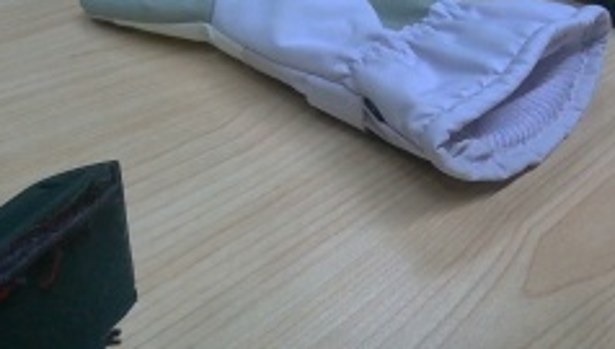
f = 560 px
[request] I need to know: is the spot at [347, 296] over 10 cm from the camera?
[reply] yes
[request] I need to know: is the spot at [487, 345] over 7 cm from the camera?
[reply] yes
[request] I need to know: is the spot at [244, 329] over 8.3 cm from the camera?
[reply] yes
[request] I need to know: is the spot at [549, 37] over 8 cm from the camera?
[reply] yes
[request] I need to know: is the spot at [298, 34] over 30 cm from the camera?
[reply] no
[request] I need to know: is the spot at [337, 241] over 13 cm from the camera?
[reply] yes
